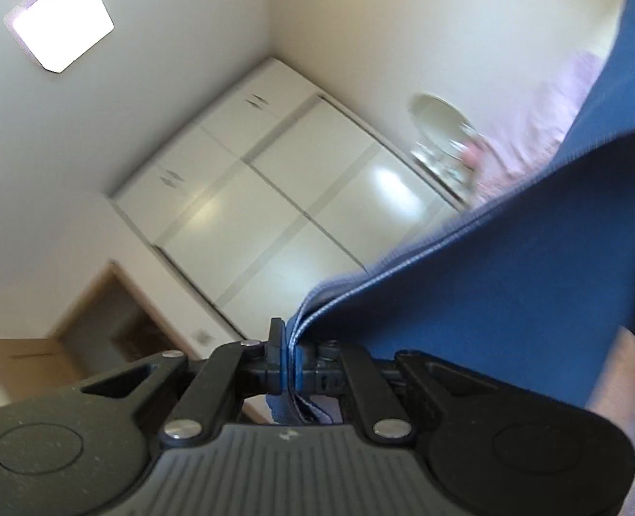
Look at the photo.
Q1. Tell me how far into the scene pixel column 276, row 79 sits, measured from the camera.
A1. 255.9 centimetres

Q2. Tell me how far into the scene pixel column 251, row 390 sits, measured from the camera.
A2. 9.7 centimetres

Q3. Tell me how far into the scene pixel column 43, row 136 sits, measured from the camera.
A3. 155.8 centimetres

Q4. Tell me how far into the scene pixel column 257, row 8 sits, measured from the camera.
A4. 206.9 centimetres

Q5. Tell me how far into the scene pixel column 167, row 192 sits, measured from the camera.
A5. 240.1 centimetres

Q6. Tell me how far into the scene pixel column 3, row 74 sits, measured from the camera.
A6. 105.4 centimetres

